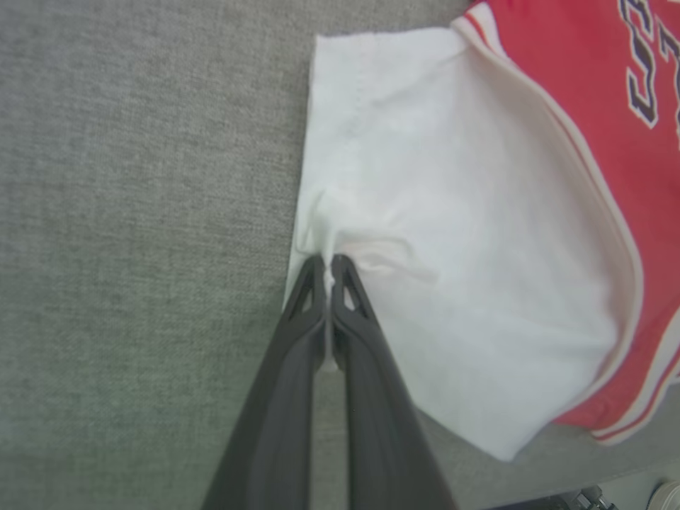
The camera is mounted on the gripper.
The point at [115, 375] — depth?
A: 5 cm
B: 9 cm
B
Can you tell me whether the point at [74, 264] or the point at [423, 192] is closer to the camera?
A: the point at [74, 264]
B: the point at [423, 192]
A
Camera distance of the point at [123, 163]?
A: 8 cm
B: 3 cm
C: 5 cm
A
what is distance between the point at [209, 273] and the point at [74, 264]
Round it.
3 cm
